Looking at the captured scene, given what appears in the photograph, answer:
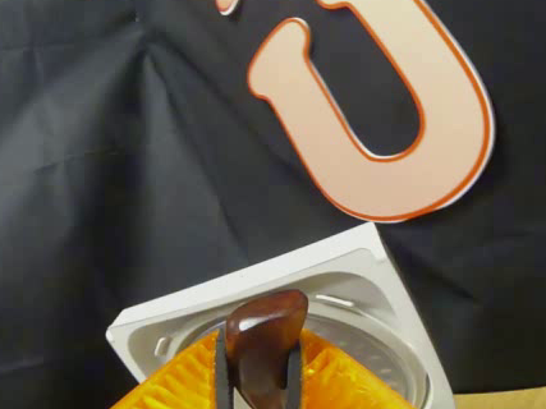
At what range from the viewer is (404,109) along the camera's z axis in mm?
377

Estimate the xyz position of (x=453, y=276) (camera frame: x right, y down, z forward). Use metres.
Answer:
(0.200, 0.097, 0.422)

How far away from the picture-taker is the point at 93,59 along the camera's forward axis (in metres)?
0.86

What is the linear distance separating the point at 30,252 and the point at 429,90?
0.72 m

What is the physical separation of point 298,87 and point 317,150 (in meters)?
0.09

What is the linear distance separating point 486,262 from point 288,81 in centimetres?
33.4

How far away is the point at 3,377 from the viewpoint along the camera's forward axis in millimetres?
515

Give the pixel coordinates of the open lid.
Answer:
(311, 288)

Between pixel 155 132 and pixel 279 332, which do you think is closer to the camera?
pixel 279 332

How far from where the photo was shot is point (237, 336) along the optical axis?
121 millimetres

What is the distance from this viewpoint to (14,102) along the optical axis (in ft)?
2.60

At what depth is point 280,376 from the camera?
128 mm

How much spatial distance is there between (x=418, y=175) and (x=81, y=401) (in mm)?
656

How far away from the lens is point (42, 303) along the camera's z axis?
63.5 cm

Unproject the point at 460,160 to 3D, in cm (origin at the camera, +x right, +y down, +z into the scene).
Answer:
(17.5, -4.1, 35.1)

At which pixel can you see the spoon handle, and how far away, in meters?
(265, 340), 0.123 meters

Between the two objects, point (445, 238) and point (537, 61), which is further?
point (445, 238)

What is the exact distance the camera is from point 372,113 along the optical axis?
0.41 m
